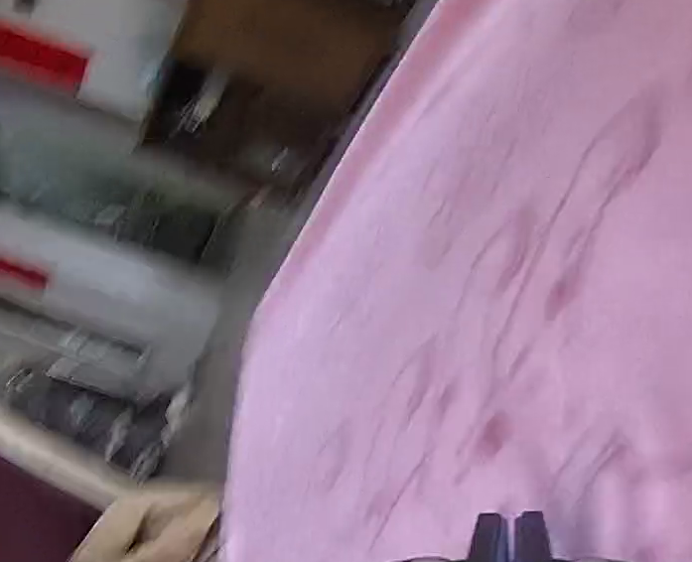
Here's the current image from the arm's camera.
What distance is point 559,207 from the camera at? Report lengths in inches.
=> 7 inches
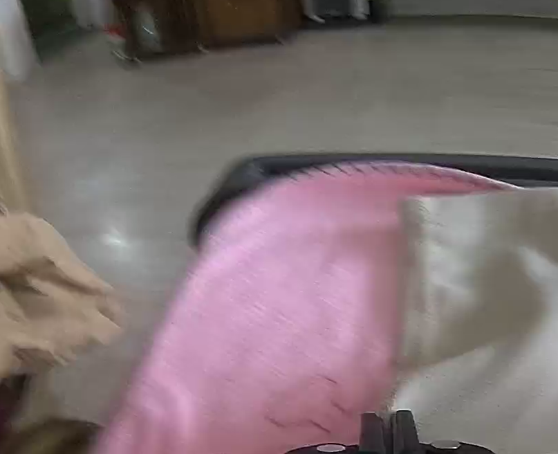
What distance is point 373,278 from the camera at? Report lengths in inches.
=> 9 inches
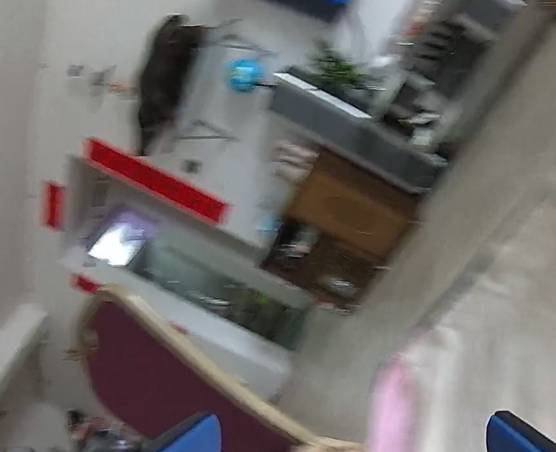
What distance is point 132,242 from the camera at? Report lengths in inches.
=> 143 inches
